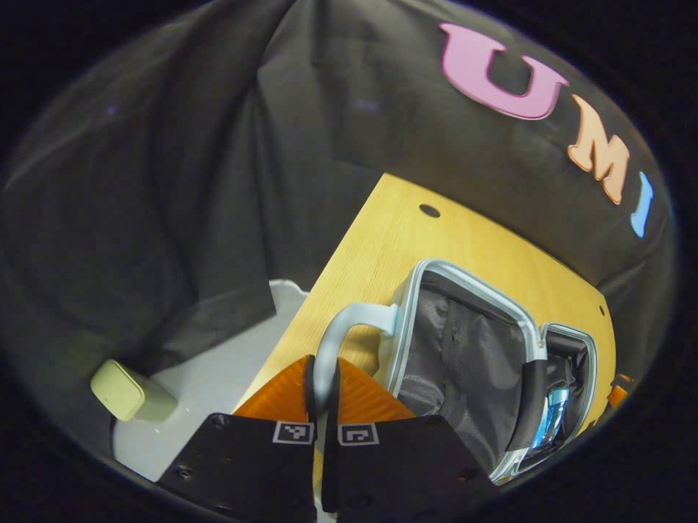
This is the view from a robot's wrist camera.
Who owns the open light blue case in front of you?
I can't tell who owns the case from the photo.

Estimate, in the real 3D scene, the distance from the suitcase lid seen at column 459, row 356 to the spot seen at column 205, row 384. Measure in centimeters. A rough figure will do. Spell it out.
Ninety-five centimetres

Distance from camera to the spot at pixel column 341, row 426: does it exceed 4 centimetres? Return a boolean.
True

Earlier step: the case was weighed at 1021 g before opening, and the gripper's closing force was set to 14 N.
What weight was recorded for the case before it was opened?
1021 g

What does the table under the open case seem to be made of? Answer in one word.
Wood

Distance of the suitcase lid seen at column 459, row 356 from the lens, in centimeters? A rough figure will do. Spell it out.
Twenty-three centimetres

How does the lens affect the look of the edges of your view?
Curved fisheye distortion with dark corners

